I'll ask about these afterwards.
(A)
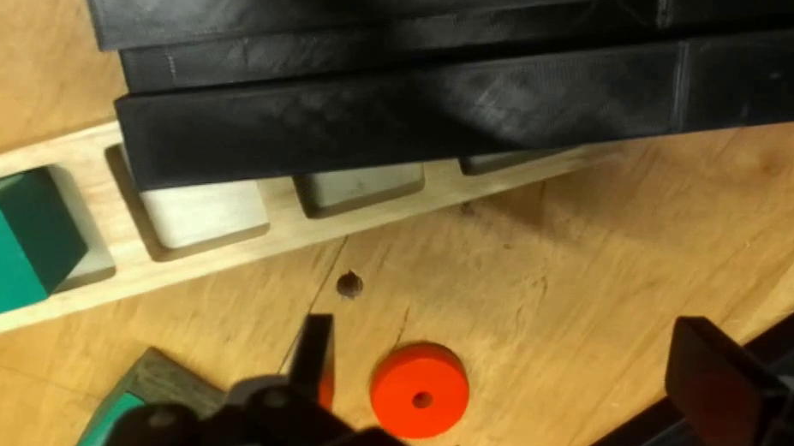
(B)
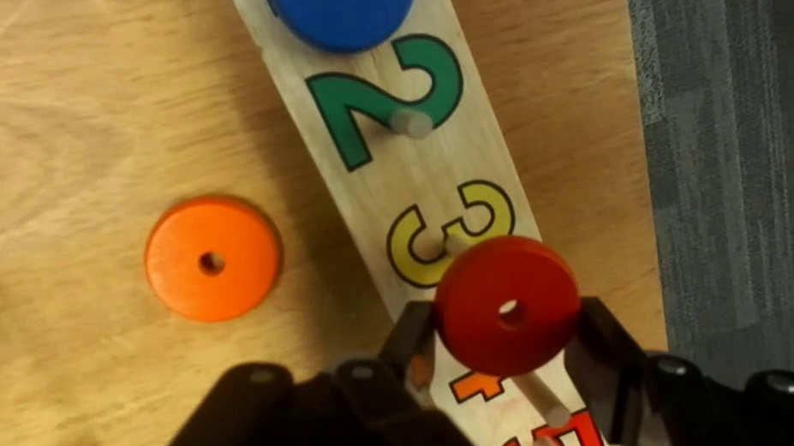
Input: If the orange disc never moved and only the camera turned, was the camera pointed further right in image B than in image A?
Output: Yes
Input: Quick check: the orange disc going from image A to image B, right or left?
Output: Left
